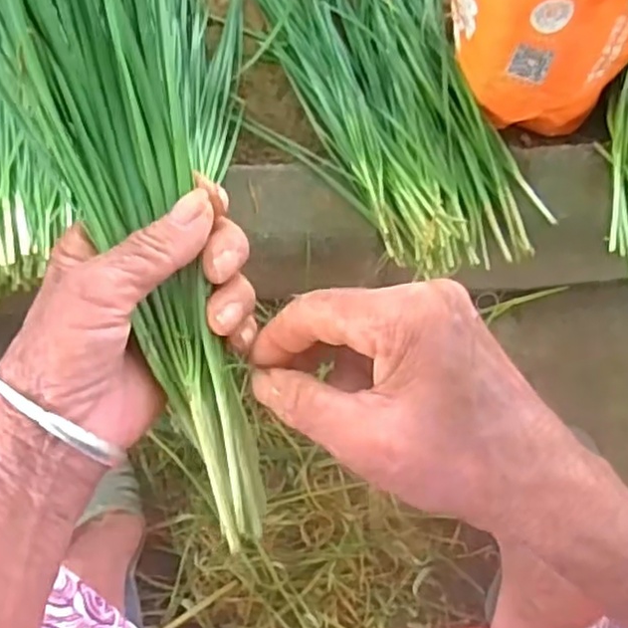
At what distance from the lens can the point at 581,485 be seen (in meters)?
0.230

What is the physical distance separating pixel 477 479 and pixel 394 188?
0.467m

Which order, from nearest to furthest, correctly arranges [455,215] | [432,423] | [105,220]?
[432,423]
[105,220]
[455,215]

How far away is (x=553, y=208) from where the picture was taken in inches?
27.40

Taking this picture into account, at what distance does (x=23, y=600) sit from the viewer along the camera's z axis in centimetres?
25.2

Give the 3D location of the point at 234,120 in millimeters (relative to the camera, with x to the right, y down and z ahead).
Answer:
(-80, -192, 730)

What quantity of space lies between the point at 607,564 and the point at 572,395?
56.5 cm

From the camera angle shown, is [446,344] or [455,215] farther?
[455,215]

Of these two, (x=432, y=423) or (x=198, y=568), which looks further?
(x=198, y=568)

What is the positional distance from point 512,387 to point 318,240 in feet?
1.504

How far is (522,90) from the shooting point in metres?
0.676

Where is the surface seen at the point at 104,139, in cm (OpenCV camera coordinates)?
(-8.1, -6.7, 28.3)

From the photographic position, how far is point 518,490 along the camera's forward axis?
228 mm

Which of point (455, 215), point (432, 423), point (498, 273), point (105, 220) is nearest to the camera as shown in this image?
point (432, 423)

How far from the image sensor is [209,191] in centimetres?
27.9

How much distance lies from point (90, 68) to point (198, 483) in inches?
19.79

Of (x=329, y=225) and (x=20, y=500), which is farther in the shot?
(x=329, y=225)

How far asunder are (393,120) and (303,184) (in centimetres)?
11.0

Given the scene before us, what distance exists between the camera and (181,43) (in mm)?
752

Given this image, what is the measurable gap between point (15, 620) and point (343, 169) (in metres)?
0.532

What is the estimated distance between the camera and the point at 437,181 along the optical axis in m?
0.667

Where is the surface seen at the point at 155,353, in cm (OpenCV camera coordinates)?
(-6.3, 1.6, 28.3)

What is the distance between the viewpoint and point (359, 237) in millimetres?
694
